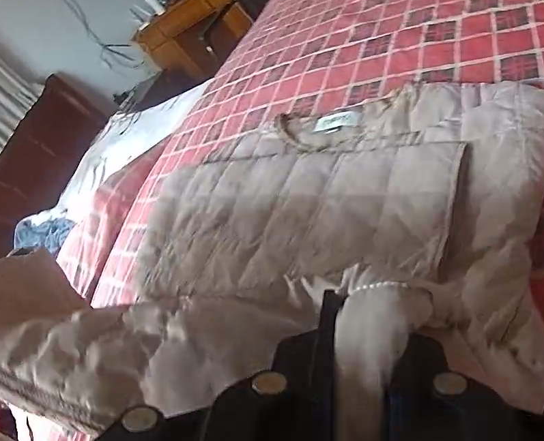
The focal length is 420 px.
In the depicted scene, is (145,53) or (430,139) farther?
(145,53)

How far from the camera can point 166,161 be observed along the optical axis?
75.5 cm

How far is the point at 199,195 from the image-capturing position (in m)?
0.491

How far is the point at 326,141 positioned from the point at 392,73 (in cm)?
12.7

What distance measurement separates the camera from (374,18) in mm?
590

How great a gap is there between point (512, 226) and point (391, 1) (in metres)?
0.506

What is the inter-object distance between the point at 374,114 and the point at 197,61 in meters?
2.948

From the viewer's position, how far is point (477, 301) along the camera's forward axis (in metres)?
0.231

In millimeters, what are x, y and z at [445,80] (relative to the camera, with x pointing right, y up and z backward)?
(186, 156, -412)

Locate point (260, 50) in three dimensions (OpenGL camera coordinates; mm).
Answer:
(-33, 340, -794)

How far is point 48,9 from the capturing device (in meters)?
2.530

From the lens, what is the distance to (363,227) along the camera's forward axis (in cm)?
31.7

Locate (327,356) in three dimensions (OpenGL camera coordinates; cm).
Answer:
(1.2, -3.0, -8.9)

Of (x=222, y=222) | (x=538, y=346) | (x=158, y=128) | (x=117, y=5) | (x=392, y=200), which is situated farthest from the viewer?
(x=117, y=5)

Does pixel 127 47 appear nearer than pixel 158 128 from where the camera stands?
No

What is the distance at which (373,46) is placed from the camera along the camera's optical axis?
54.1 cm

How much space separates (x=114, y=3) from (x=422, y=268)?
3.510m

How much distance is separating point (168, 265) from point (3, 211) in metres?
2.423

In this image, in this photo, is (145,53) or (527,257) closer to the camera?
(527,257)

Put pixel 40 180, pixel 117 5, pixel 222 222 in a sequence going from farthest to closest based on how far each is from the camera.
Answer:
pixel 117 5, pixel 40 180, pixel 222 222

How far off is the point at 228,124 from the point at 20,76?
2.508m

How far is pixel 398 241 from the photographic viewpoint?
0.292 meters

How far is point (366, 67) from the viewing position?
0.519m
